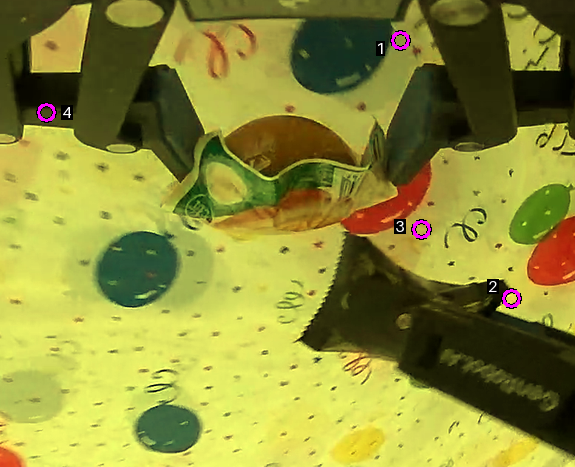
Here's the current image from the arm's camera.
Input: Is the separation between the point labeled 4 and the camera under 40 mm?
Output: no
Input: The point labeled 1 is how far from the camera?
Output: 214 mm
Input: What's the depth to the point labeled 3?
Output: 273 mm
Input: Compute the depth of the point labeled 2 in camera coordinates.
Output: 315 mm
